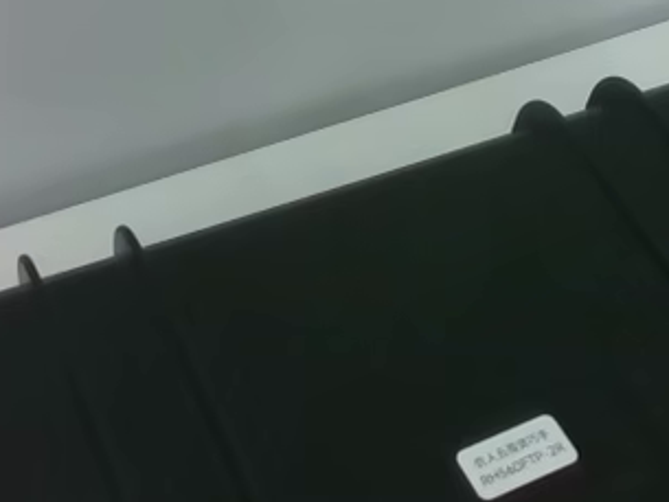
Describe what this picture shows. A close, tilted view shows a dark, ridged surface with a small white printed label, bordered by a pale strip and a grey area above.
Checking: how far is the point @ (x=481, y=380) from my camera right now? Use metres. about 0.362m
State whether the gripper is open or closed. Can't tell from this view
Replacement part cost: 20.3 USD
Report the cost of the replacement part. 20.3 USD
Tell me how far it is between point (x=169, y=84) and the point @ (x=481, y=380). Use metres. about 0.212m
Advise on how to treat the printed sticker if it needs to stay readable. Avoid rubbing or scraping it, so the print stays legible.
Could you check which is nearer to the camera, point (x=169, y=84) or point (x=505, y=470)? point (x=505, y=470)
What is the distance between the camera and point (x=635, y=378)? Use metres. about 0.363m
